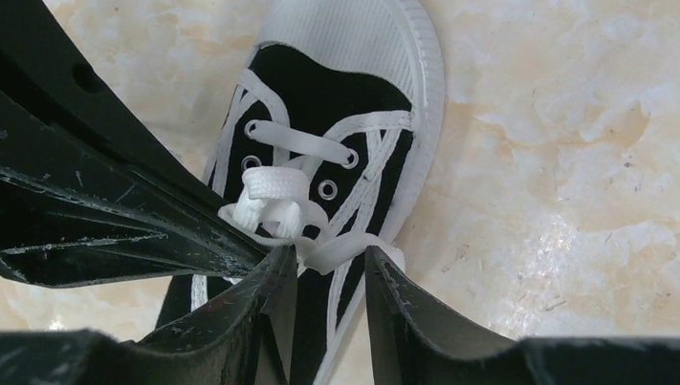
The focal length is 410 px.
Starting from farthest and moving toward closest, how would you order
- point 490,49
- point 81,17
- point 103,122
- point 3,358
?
point 81,17 → point 490,49 → point 103,122 → point 3,358

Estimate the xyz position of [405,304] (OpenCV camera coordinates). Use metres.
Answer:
(0.014, 0.025, 0.091)

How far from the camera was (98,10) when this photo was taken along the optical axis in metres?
0.249

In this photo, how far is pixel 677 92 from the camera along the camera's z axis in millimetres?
182

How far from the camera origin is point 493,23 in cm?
19.8

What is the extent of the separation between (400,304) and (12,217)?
118 mm

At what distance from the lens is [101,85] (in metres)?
0.116

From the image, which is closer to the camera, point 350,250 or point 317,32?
point 350,250

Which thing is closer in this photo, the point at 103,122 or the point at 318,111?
the point at 103,122

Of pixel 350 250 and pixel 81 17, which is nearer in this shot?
pixel 350 250

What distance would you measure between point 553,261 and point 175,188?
17.2cm

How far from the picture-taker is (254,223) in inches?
5.39

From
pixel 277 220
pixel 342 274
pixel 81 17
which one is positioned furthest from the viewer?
pixel 81 17

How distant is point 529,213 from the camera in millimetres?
199

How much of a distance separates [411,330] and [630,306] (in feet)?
0.558

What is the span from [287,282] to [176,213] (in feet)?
0.128

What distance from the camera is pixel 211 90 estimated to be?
234mm

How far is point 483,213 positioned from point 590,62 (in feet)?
0.276

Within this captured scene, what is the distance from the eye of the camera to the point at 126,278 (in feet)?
0.472

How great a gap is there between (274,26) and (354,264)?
10.9cm

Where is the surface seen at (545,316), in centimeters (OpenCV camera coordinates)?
(10.0, 6.0, 19.9)

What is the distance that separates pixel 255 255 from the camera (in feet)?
0.449

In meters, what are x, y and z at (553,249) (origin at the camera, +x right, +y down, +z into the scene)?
(0.102, 0.028, 0.197)
